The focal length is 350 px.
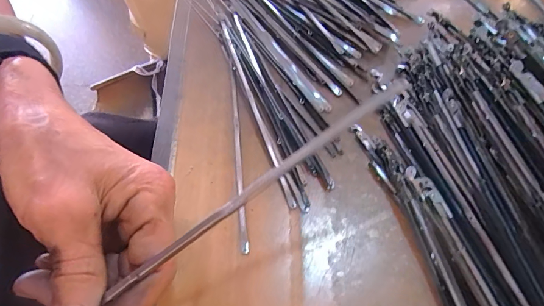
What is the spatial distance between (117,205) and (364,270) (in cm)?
14.8

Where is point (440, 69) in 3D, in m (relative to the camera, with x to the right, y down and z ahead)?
(0.122, -0.061, 0.253)

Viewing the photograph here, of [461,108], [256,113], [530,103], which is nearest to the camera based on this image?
[530,103]

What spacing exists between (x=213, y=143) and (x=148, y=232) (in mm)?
106

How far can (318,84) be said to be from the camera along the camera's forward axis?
287mm

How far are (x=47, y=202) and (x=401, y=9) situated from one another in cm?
32.2

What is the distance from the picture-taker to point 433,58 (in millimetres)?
259

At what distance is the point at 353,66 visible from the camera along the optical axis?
0.970 ft

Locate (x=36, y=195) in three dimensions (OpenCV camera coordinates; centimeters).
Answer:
(-10.4, 1.9, 15.4)

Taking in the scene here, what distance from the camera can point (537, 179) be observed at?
0.659 feet

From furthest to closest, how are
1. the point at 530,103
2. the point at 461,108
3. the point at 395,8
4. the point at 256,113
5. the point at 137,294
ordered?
the point at 395,8 > the point at 256,113 > the point at 461,108 > the point at 530,103 > the point at 137,294

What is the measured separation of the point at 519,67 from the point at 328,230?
0.153m

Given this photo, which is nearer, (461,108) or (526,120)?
(526,120)

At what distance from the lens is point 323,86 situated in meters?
0.287

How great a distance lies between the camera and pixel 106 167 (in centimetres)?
16.7

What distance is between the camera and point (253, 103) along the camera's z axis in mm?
268

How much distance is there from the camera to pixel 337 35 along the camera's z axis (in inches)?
12.04

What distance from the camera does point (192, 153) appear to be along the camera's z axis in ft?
0.852

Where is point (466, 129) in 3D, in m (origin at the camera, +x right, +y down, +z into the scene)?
(0.127, -0.015, 0.228)

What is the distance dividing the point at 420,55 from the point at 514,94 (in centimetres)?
7.8

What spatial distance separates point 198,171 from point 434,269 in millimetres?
166

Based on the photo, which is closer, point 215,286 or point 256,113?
point 215,286

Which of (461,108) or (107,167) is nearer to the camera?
(107,167)
